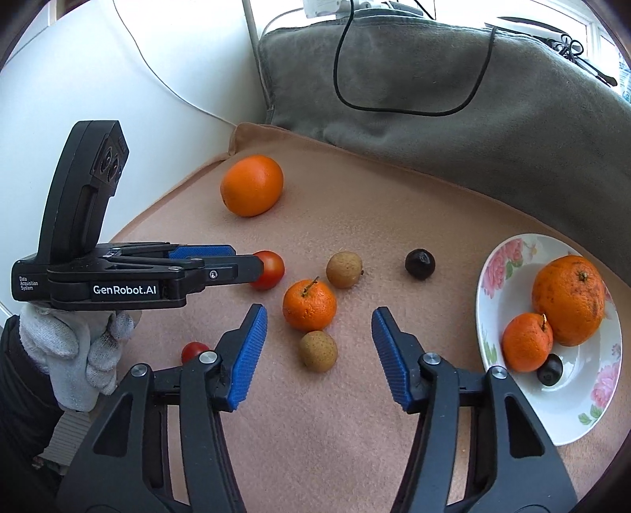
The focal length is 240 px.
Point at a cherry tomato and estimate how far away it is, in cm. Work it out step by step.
Position in the image: (272, 262)
Opposite edges: (266, 289), (270, 251)
Apparent span = √((270 - 266)² + (289 - 251)²) = 38 px
Real span ≈ 3.1 cm
Distance from the camera = focal length · real span / apparent span = 240 · 3.1 / 38 = 19.6 cm
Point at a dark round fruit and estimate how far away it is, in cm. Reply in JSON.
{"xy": [419, 261], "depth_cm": 17.2}
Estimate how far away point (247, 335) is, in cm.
9.0
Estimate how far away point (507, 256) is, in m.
0.15
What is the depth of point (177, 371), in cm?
6.7
